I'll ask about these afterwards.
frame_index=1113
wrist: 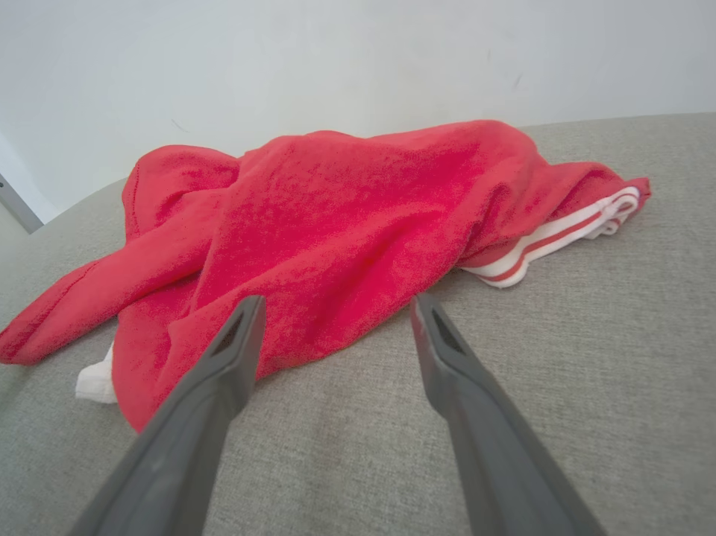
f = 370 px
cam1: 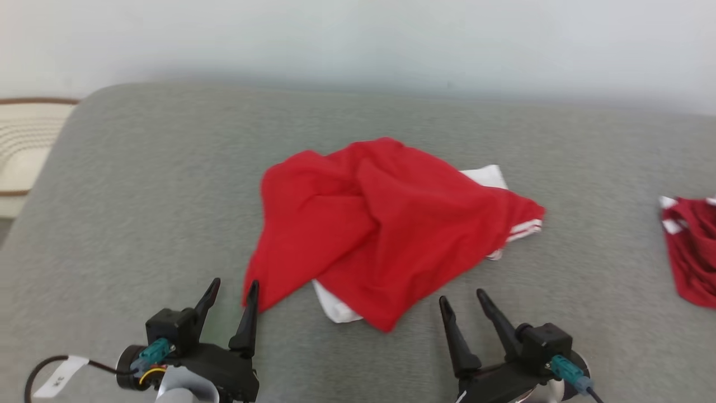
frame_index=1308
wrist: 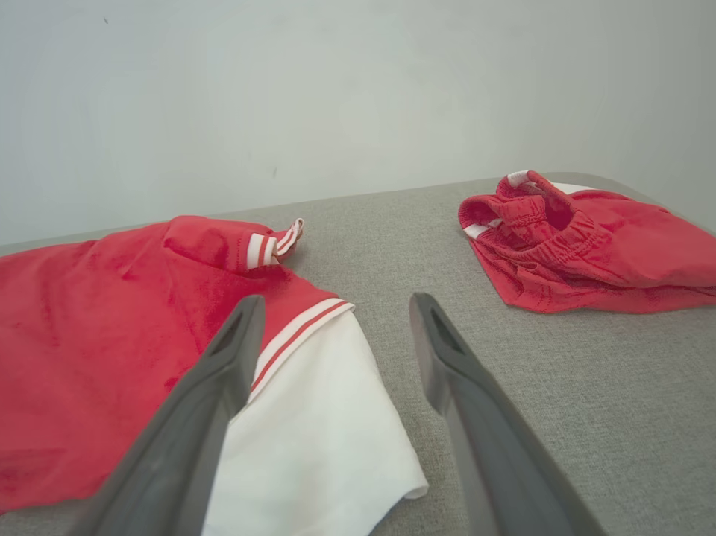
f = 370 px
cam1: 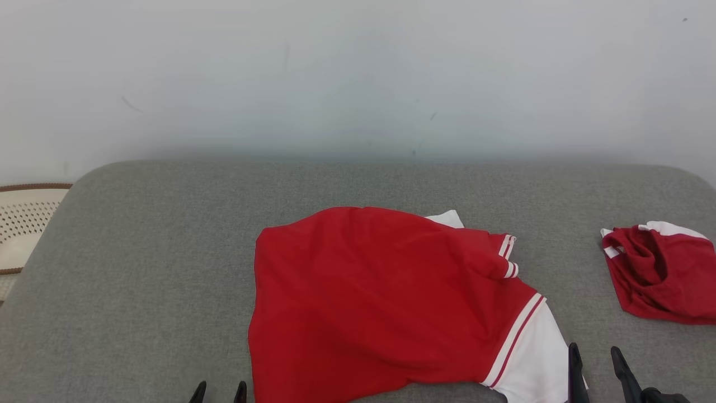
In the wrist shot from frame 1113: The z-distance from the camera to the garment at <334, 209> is 18.3cm.
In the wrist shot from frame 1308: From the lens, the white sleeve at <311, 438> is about 17.0cm away.
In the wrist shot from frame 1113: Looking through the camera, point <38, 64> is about 65.2cm away.
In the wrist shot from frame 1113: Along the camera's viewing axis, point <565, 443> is 11.9cm out.
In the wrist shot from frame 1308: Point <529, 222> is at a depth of 24.9cm.
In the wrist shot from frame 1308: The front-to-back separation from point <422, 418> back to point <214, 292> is 3.5cm.
